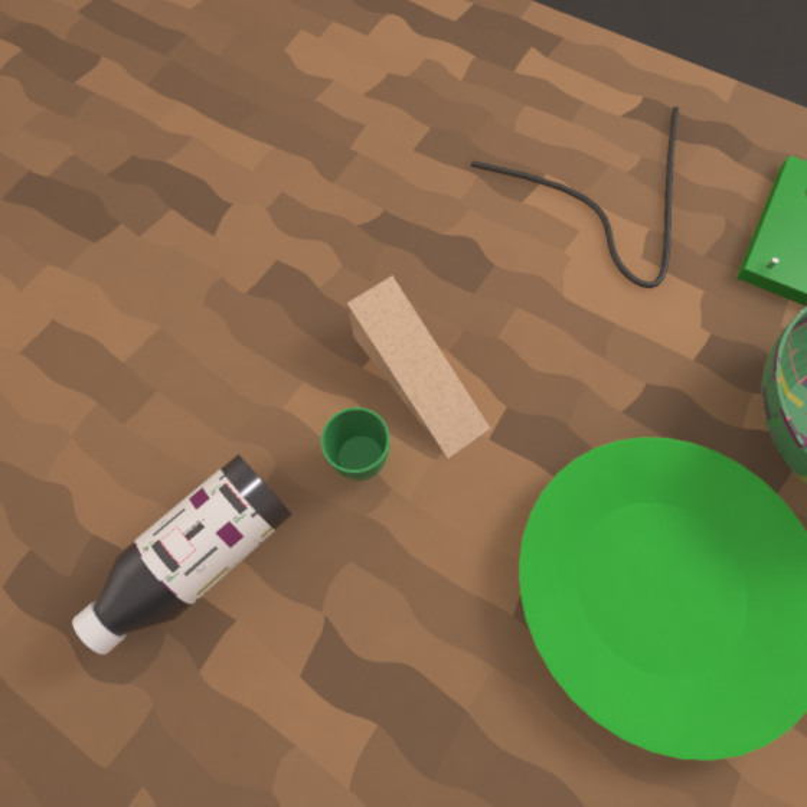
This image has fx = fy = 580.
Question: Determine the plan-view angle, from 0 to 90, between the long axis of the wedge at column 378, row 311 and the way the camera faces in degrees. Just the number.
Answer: 33

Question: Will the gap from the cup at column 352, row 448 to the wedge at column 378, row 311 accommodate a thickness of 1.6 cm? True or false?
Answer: True.

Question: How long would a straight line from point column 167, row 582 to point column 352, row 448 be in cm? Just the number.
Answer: 14.8

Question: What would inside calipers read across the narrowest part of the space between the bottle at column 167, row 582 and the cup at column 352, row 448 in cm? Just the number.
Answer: 3.9

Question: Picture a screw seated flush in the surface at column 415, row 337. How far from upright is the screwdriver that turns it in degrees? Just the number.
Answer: 22

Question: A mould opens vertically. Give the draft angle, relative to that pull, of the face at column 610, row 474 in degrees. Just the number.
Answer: 62

